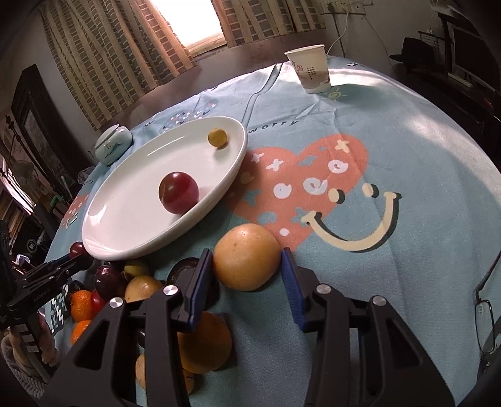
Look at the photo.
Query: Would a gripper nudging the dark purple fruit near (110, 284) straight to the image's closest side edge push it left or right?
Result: Left.
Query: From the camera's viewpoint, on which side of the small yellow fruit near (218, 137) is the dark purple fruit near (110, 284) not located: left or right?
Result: Right.
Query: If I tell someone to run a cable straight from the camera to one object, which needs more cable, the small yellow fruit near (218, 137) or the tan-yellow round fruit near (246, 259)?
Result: The small yellow fruit.
